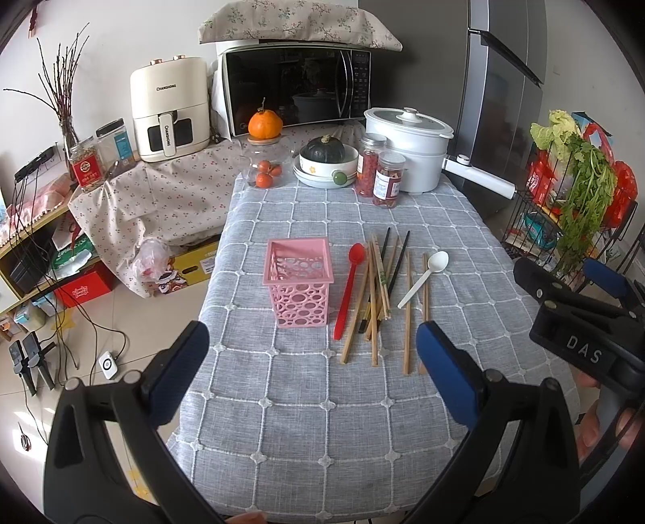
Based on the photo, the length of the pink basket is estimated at twelve centimetres.
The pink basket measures seven centimetres across.
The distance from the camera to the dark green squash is fifty-five centimetres.
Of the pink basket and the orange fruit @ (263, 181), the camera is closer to the pink basket.
